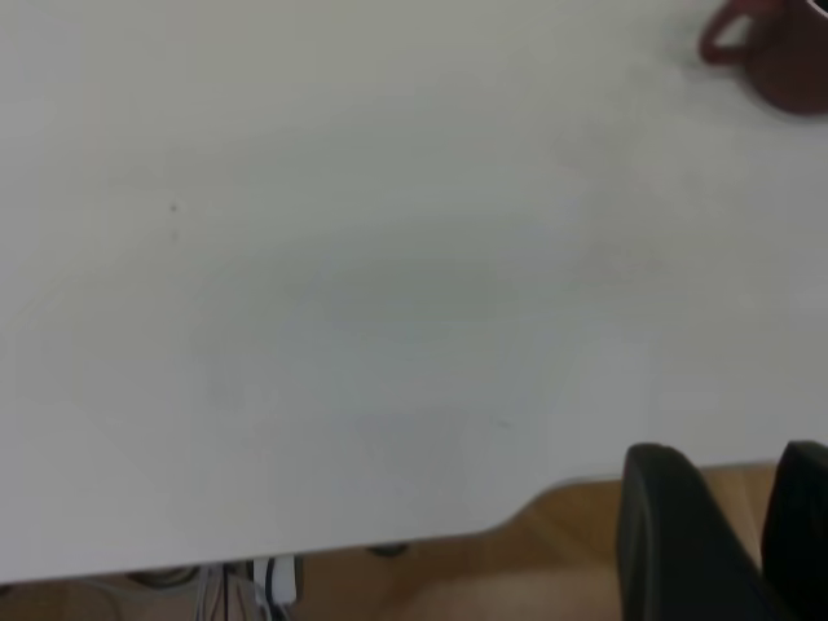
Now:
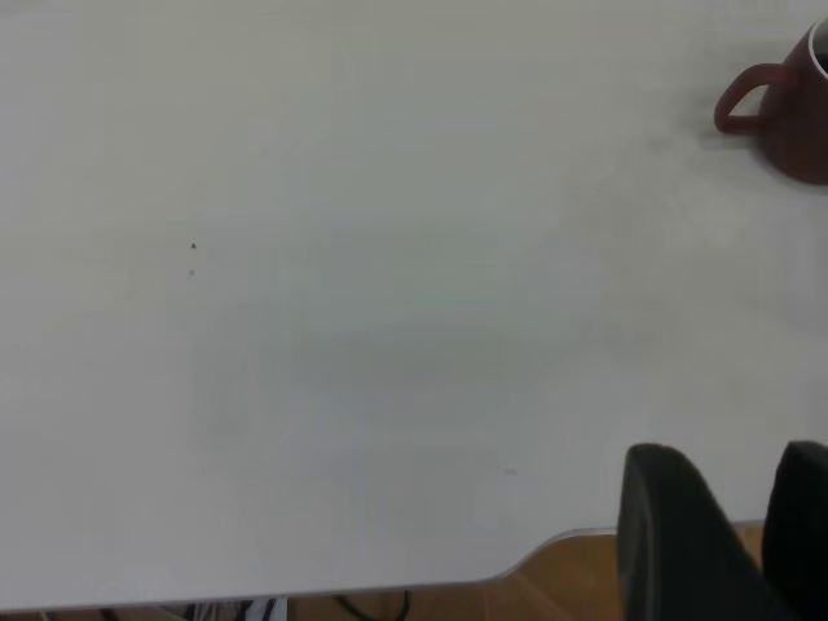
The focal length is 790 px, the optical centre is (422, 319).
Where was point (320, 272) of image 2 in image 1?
[303, 231]
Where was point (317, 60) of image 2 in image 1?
out of view
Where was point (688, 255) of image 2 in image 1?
[675, 195]
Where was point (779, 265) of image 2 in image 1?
[766, 201]
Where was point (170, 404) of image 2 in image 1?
[161, 374]
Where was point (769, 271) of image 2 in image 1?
[756, 207]
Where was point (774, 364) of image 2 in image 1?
[761, 303]
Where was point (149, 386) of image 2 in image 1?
[139, 356]
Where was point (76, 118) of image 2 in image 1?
[39, 77]
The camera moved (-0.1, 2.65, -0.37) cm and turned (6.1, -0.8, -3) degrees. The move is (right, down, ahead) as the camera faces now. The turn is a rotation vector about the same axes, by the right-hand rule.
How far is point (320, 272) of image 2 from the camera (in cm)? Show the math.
Same point in image 1: (303, 231)
Lens distortion: small
Corrected for the turn = (303, 231) rotated by (-6.1, 0.8, 3) degrees = (318, 310)
Parallax in y = 310 - 272 = 38 px
Pixels from centre = 310 - 319 = -9 px
Depth = (focal length × move down - pixels from centre × move ahead) / parallax = (790 × 2.65 - (-9) × (-0.37)) / 38 = (2093.5 - 3.33) / 38 = 2090.17 / 38 = 55.0 cm
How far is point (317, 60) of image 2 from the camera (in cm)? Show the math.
Same point in image 1: out of view, so can't triangulate
Depth by eye ≈ 64.1 cm
